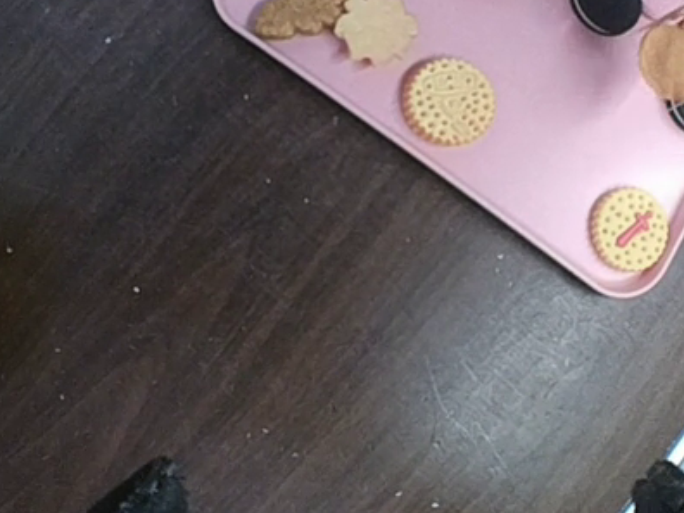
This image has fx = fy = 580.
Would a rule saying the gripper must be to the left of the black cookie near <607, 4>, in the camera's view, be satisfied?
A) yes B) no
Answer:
A
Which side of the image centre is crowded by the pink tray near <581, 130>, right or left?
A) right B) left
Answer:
A
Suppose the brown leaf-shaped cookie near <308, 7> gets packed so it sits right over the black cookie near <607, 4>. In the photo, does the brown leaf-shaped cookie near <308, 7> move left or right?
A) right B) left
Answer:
A
